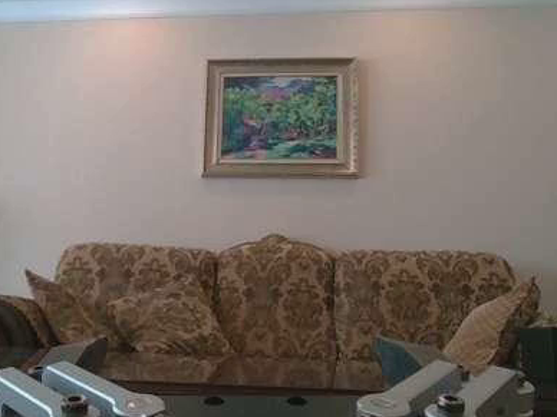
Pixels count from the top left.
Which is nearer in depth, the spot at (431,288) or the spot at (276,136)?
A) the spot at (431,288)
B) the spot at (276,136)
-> A
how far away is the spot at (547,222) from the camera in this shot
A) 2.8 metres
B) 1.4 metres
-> A
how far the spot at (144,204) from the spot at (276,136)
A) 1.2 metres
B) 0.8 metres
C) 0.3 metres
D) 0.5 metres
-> B
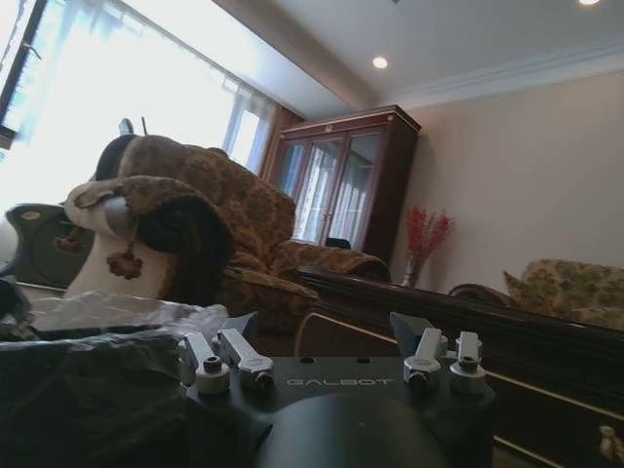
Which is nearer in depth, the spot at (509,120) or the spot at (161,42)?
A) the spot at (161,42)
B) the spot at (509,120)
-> B
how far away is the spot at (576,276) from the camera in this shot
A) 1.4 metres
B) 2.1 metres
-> B
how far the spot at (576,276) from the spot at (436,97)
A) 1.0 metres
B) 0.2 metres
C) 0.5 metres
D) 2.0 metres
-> D
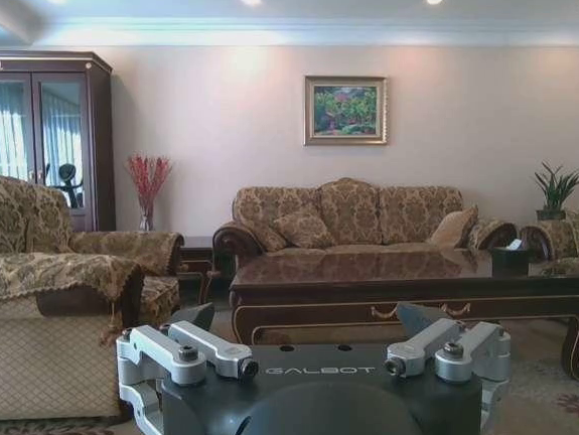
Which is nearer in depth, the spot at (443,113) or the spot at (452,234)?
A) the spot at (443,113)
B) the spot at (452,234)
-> B
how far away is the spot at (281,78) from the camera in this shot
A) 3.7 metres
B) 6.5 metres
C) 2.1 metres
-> A
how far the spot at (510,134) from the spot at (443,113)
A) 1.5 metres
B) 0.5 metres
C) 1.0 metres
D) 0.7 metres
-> D
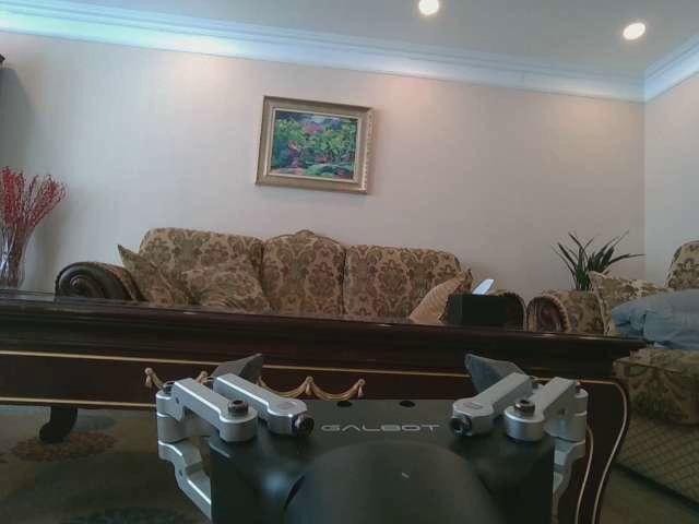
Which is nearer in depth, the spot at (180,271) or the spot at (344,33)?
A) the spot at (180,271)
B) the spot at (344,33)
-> A
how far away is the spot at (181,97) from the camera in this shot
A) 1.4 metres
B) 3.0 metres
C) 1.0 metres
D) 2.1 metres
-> B
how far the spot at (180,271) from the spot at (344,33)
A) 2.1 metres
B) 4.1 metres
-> A
